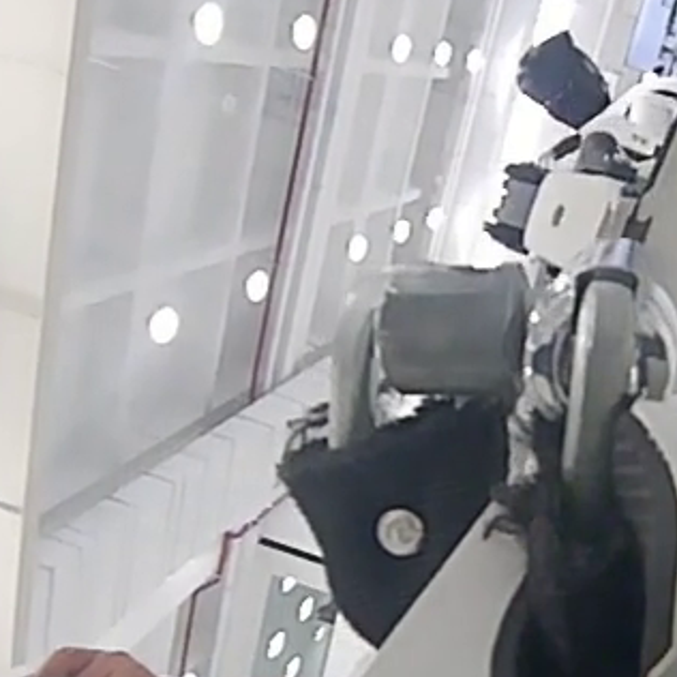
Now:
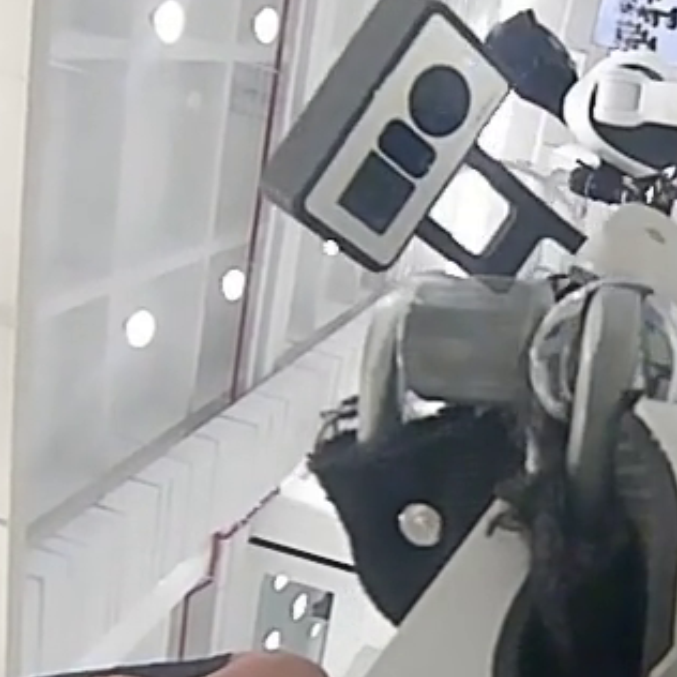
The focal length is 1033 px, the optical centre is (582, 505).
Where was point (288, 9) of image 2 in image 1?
[326, 17]
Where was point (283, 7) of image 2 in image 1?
[322, 15]
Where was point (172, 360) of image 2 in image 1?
[193, 358]
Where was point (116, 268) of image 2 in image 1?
[144, 264]
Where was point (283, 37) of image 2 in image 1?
[320, 45]
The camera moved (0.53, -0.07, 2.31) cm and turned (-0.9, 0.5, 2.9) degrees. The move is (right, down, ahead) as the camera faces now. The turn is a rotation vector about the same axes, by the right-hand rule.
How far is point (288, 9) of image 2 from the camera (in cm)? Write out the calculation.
In image 1: (326, 17)
Lens distortion: too large to triangulate
Depth by eye ≈ 593.8 cm
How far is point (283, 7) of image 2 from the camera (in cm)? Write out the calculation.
In image 1: (322, 15)
Lens distortion: too large to triangulate
Depth by eye ≈ 595.4 cm
